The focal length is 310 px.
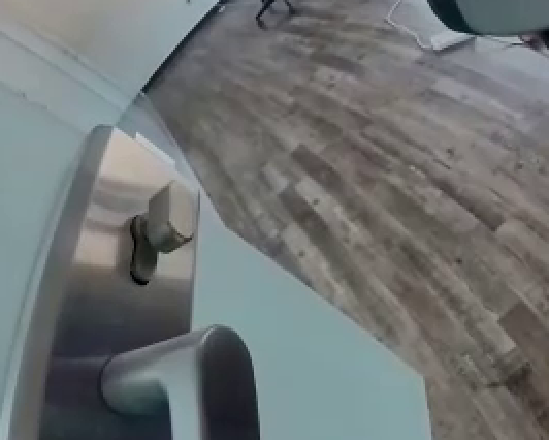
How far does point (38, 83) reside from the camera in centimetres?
122.3

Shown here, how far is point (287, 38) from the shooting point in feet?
8.369

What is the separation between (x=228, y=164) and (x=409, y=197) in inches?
47.75

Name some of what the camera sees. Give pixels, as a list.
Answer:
- silver lever handle [215, 405]

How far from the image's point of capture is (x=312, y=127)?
174.9 centimetres

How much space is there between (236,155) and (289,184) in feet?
1.946

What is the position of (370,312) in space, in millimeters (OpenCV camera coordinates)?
(334, 303, 1032)

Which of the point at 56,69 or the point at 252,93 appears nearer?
the point at 56,69

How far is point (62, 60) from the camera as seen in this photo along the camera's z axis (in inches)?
79.05

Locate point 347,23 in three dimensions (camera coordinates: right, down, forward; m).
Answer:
(0.528, -1.365, 2.130)

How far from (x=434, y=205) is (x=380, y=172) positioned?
28.4cm

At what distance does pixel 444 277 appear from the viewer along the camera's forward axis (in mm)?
963

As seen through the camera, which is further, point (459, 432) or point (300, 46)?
point (300, 46)

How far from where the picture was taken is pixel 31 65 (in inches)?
53.42

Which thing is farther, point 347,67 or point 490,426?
point 347,67

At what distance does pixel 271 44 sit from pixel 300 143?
1.455 m

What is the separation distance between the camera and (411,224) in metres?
1.128

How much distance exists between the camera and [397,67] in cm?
162.0
